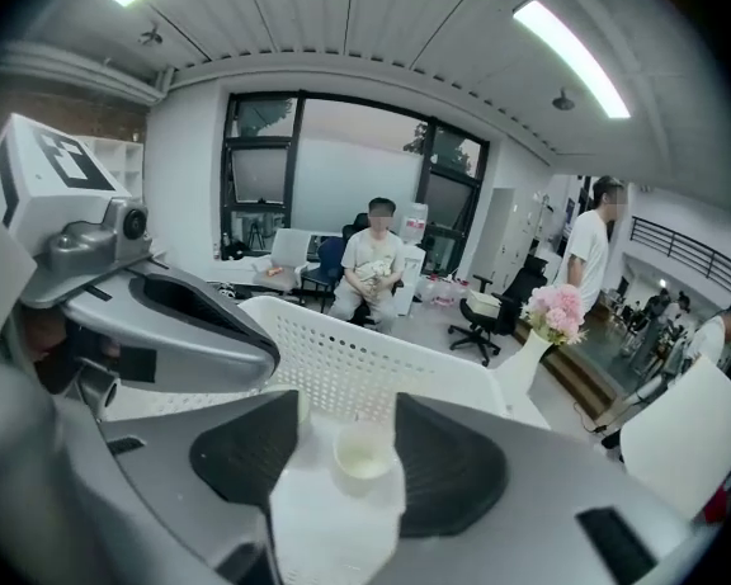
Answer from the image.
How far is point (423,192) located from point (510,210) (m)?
Taking depth into account, point (423,192) and point (510,210) are 1.14m apart.
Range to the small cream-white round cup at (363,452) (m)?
By my estimate, the small cream-white round cup at (363,452) is 0.27m from the camera.
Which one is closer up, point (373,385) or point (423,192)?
Of point (373,385) and point (423,192), the lower depth value goes to point (373,385).
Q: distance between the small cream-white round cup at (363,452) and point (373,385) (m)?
The direct distance between the small cream-white round cup at (363,452) and point (373,385) works out to 0.14m.
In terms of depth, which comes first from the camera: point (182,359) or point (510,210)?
Comparing point (182,359) with point (510,210), the nearer to the camera is point (182,359).
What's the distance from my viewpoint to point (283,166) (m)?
From the lens, point (283,166) is about 2.07m away.
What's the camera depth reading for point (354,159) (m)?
The camera depth at point (354,159) is 2.15m.
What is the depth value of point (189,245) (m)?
The distance from the camera to point (189,245) is 1.83m.
